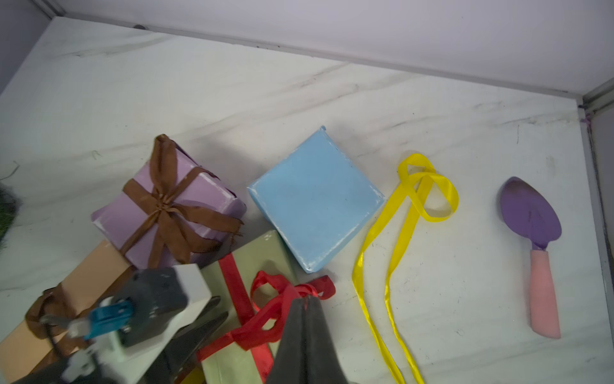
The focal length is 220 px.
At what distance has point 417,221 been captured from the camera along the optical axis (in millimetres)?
341

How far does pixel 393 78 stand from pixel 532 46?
0.224 meters

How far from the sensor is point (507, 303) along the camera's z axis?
0.306 metres

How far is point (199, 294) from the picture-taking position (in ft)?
0.492

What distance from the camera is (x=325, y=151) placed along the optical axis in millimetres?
293

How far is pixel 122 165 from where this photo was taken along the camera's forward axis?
1.264 ft

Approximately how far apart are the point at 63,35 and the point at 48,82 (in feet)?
0.399

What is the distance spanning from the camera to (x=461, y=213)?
0.343 meters

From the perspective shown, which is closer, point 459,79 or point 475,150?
point 475,150

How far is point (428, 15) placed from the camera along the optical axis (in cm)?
36.1

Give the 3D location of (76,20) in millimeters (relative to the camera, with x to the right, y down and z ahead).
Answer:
(-522, -358, 494)

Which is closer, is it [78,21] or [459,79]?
[459,79]

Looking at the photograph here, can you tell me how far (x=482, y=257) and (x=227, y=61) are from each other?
559 mm

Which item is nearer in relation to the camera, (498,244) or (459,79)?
(498,244)

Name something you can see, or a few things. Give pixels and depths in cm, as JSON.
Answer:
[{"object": "tied brown bow", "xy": [163, 203], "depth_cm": 27.4}, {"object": "pink handle", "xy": [544, 294], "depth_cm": 28.5}, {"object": "light blue box", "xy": [315, 200], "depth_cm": 27.6}]

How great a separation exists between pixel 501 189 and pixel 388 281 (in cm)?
24.0

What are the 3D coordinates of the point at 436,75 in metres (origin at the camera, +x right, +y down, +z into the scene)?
(0.261, -0.205, 0.422)

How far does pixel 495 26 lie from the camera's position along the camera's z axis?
0.353m
